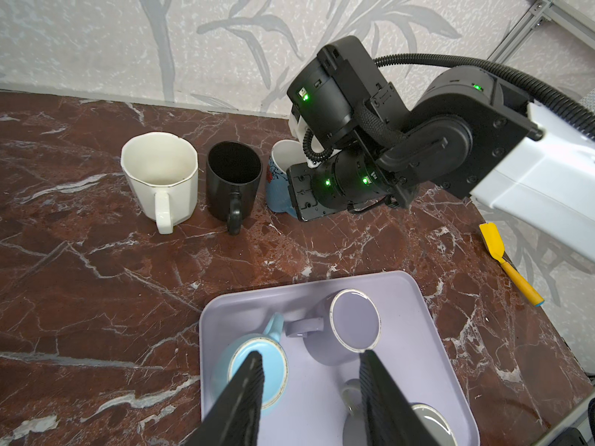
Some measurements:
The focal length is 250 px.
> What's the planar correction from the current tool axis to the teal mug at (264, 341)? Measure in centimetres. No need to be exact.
It's 4 cm to the left and 13 cm down in the gripper's frame.
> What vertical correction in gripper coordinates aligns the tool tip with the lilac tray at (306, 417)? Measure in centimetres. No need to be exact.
Go 27 cm down.
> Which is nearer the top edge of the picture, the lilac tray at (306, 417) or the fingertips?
The fingertips are nearer the top of the picture than the lilac tray at (306, 417).
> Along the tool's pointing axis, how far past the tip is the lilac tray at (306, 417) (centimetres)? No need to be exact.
That'd be 12 cm.
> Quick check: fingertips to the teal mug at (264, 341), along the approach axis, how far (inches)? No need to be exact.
Looks like 5 in.
